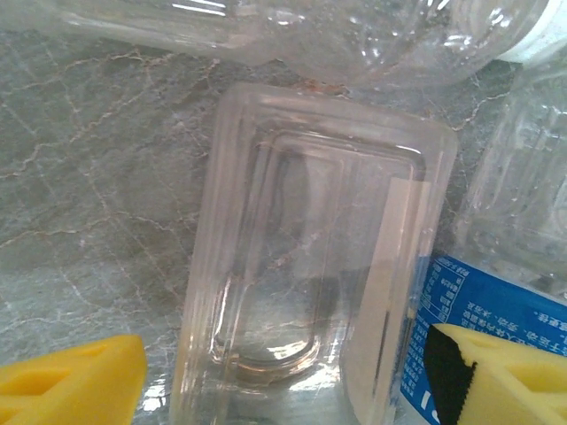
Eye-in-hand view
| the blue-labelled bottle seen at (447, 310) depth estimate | 0.125 meters |
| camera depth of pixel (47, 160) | 0.117 meters |
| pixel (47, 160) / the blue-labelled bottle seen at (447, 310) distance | 0.149 meters |
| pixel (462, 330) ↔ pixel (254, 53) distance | 0.106 meters |
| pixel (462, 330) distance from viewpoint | 0.084 meters |
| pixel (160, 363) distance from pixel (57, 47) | 0.116 meters |
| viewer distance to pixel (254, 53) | 0.120 meters |
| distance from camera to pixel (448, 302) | 0.126 meters |
